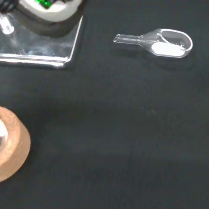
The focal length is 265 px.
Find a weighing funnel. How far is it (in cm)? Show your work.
Pixel: (166, 42)
Edges: (114, 37), (192, 45)
Size in pixels = √((192 − 114)² + (45 − 37)²) = 78 px
True size ≈ 10.9 cm
Depth = focal length × true size / size in pixels = 265 × 10.9 / 78 = 37.0 cm
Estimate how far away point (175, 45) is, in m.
0.360
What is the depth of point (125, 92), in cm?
33.7
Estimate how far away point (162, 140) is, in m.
0.302
